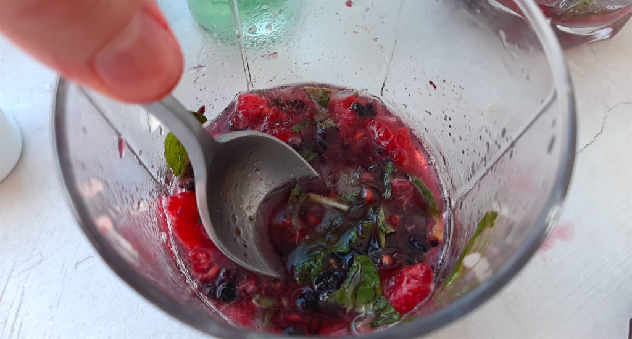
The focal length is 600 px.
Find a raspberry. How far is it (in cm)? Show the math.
Location: (409, 286)
Edge pixels: (390, 304), (429, 267)
Size in pixels = sqrt((429 - 390)^2 + (304 - 267)^2) = 54 px
Real size ≈ 1.6 cm
Depth = focal length * real size / size in pixels = 600 * 1.6 / 54 = 17.8 cm
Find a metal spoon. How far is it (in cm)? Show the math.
Location: (235, 183)
Edge pixels: (172, 97), (283, 275)
Size in pixels = sqrt((283 - 172)^2 + (275 - 97)^2) = 210 px
Real size ≈ 6.6 cm
Depth = focal length * real size / size in pixels = 600 * 6.6 / 210 = 18.9 cm
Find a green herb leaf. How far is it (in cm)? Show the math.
Location: (468, 246)
Edge pixels: (442, 288), (494, 211)
Size in pixels = sqrt((494 - 442)^2 + (288 - 211)^2) = 93 px
Real size ≈ 2.7 cm
Depth = focal length * real size / size in pixels = 600 * 2.7 / 93 = 17.4 cm
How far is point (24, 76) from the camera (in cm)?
24.7
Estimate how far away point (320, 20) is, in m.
0.234
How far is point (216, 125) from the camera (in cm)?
22.9
